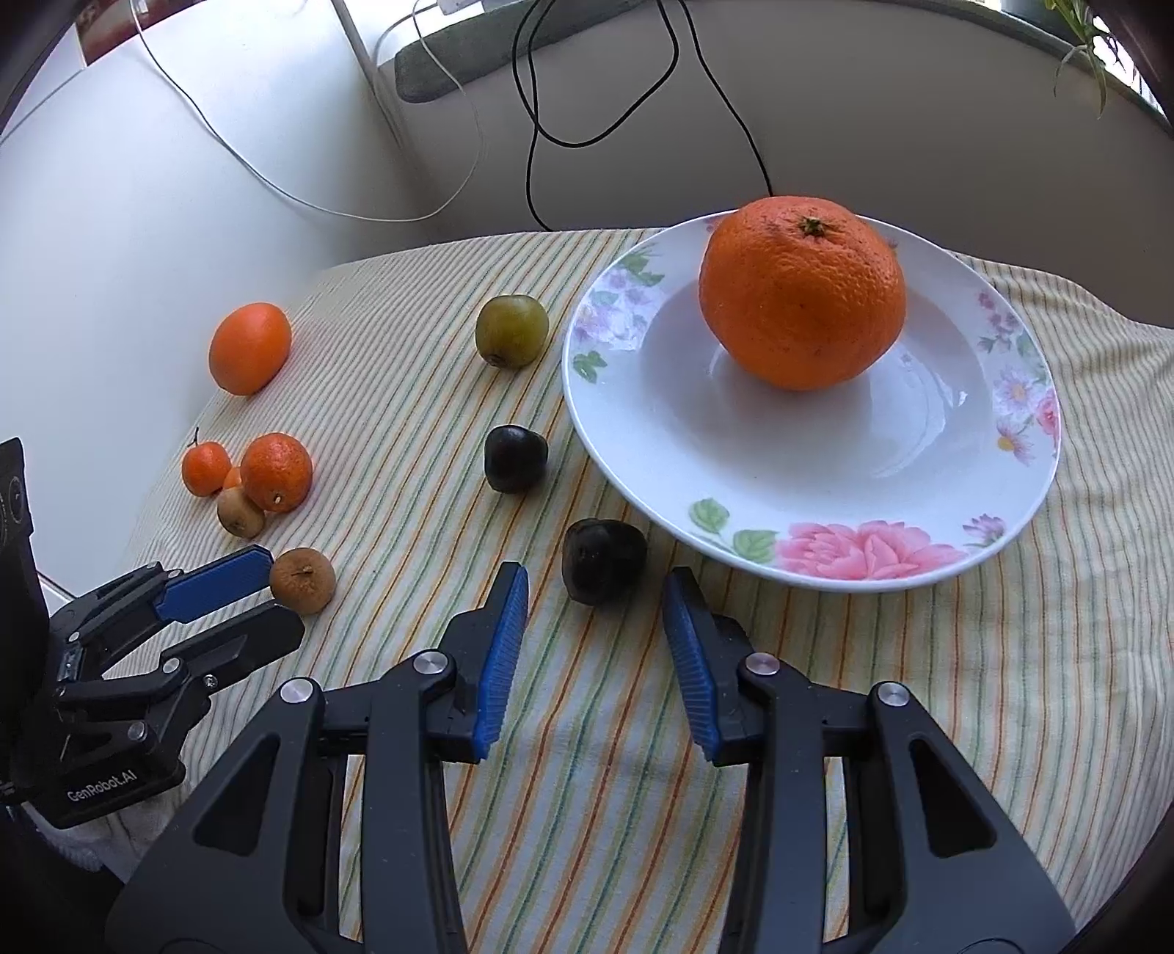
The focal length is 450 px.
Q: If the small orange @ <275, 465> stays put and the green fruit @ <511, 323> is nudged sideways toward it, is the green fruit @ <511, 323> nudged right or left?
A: left
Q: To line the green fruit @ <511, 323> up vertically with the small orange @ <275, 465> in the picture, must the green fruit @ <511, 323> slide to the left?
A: yes
